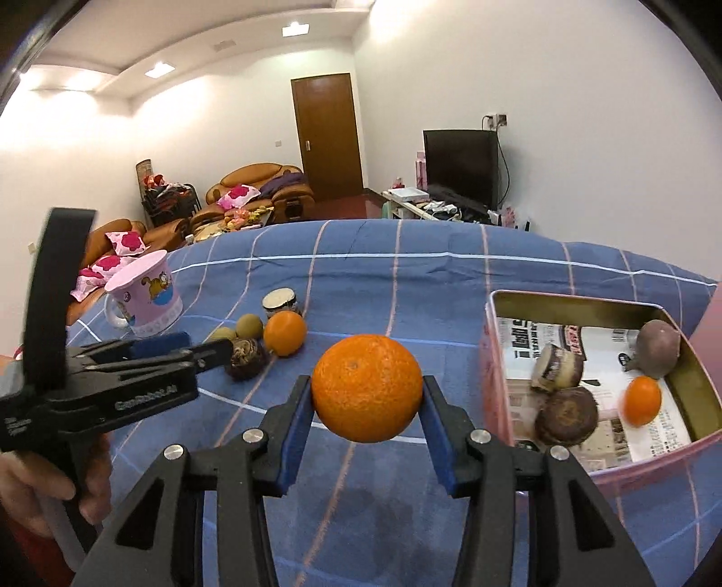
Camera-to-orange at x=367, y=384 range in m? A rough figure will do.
0.10m
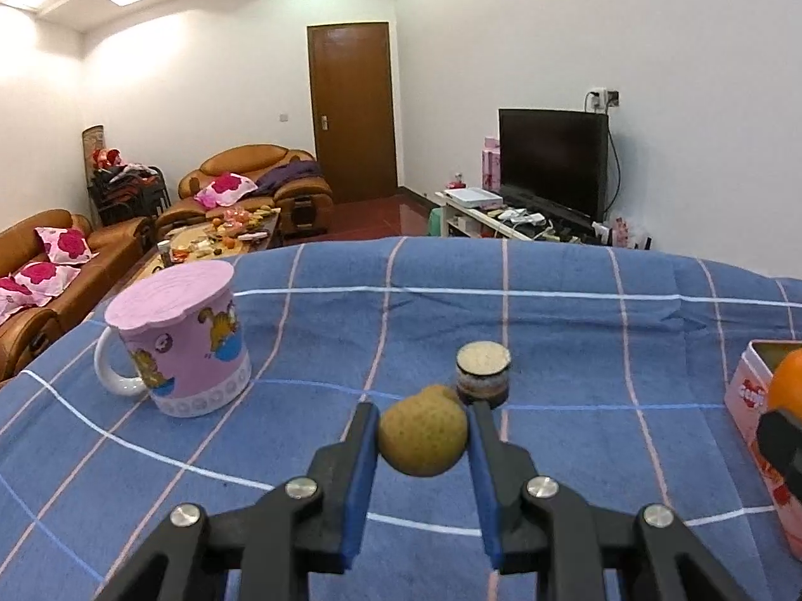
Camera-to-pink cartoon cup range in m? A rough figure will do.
0.20m
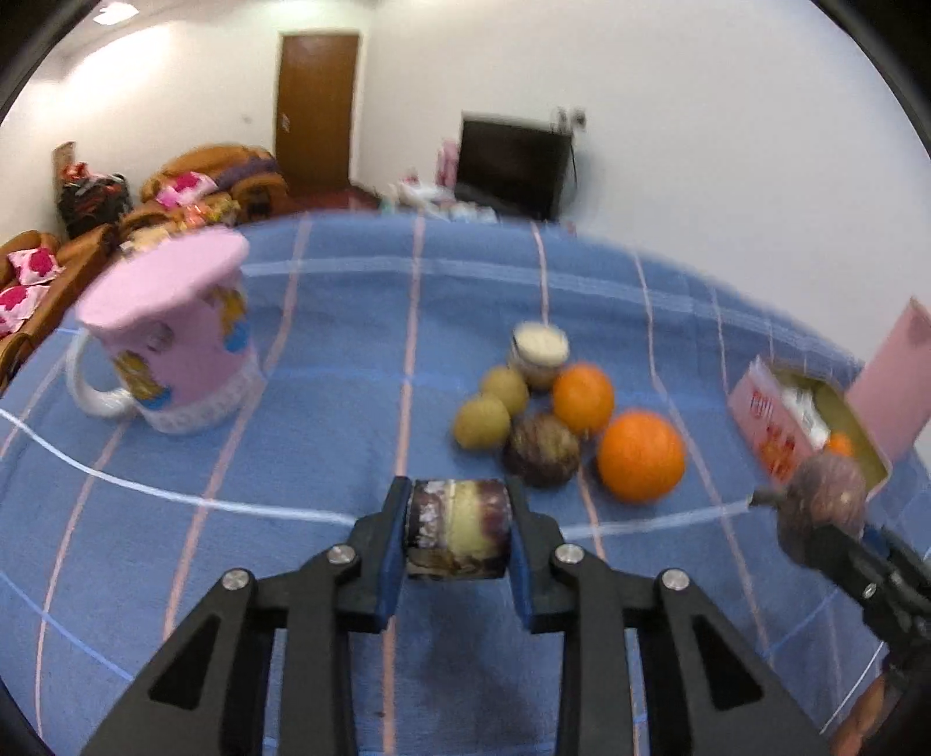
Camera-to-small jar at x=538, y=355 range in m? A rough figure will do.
0.19m
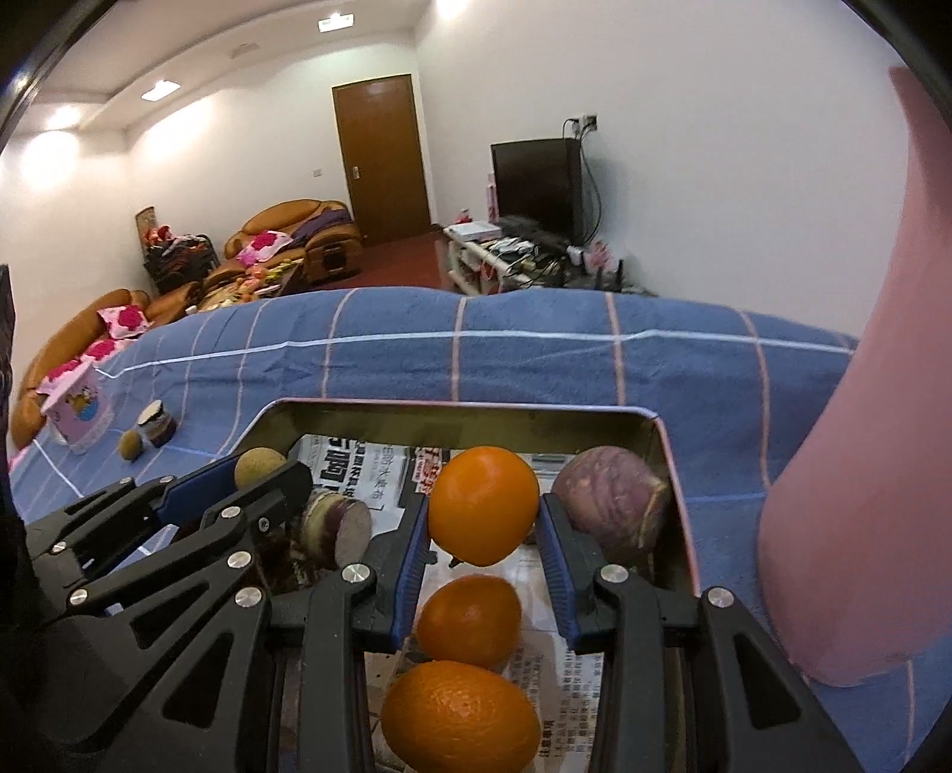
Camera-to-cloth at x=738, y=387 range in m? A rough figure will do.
0.16m
